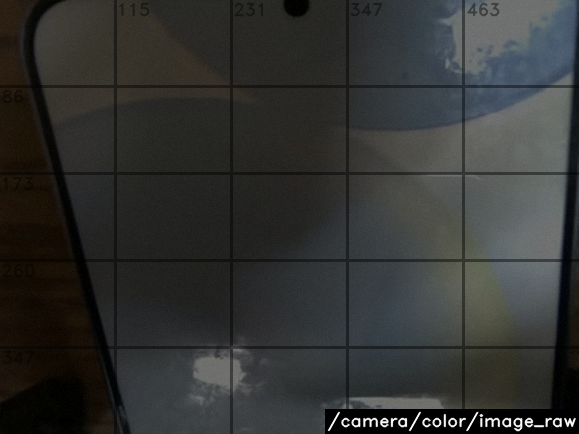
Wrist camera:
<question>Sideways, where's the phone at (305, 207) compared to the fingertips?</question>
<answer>Left by 0.1 cm.</answer>
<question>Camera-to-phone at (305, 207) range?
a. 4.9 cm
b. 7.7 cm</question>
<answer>b.</answer>
